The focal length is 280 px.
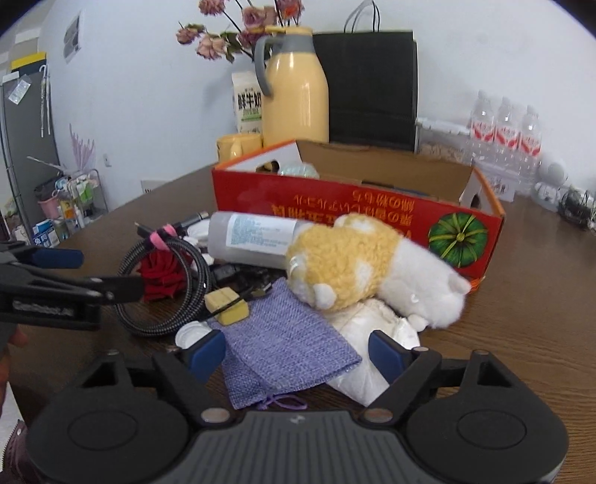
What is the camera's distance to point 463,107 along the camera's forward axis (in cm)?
49.0

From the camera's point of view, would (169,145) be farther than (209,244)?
Yes

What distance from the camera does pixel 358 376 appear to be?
0.148m

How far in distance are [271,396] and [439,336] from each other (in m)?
0.129

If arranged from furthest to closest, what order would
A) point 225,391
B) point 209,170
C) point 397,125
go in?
point 209,170
point 397,125
point 225,391

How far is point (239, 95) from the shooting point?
55.3 cm

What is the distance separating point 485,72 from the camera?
1.341 feet

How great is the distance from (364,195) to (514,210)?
388 millimetres

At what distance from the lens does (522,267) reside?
0.827ft

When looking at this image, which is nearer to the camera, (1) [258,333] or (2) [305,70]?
(1) [258,333]

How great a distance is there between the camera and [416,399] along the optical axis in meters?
0.065

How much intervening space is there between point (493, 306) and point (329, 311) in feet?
0.514

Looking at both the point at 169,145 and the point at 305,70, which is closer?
the point at 305,70

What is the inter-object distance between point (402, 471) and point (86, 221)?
2.043 meters

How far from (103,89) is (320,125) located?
55.99 inches

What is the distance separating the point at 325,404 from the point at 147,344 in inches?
5.42

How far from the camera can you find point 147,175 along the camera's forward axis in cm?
116.0

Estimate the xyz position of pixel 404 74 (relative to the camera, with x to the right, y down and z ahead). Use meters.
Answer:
(0.214, -0.395, 0.430)

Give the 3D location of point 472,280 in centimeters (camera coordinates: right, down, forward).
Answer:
(15.7, 1.0, 21.5)

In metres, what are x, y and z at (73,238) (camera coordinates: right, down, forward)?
(-0.380, -0.052, 0.353)

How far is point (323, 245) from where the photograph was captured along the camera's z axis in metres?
0.167

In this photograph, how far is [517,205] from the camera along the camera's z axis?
42.7 centimetres

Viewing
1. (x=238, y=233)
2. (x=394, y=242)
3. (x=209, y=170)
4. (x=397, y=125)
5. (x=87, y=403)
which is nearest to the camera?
(x=87, y=403)
